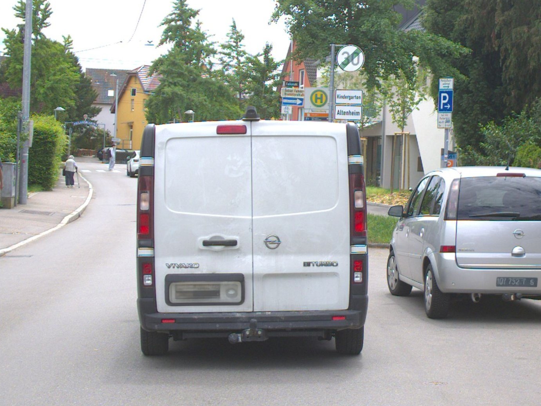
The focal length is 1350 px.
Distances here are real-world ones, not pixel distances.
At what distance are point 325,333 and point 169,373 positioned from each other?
4.27 ft

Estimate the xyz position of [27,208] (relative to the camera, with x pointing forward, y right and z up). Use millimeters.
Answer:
(38873, -6994, -153)

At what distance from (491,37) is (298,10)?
7.73m

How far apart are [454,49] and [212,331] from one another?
20.4 m

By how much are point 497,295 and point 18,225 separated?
68.9ft

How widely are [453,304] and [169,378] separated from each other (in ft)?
14.9

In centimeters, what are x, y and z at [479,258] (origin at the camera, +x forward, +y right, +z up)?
(1363, 212, -56)

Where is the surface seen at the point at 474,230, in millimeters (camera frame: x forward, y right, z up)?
(13671, 2076, -282)

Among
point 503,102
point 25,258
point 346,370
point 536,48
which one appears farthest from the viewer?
point 503,102

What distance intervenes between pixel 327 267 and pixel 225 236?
799mm

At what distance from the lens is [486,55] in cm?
3498

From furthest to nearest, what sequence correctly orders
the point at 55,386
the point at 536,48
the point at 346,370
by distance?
the point at 536,48 > the point at 346,370 > the point at 55,386

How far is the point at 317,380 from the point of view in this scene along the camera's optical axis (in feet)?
33.2

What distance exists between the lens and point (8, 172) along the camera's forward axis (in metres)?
33.1

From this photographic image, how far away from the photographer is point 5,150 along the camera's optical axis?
3288 centimetres

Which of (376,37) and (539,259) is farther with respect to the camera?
(376,37)

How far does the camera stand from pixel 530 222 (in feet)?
44.5

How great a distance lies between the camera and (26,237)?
2862 cm

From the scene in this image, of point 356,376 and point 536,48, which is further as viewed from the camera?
point 536,48

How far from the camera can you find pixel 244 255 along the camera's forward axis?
10.1m

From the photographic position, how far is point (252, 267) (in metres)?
10.1

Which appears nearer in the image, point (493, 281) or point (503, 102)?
point (493, 281)

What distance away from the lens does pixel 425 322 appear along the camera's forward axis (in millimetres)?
14040
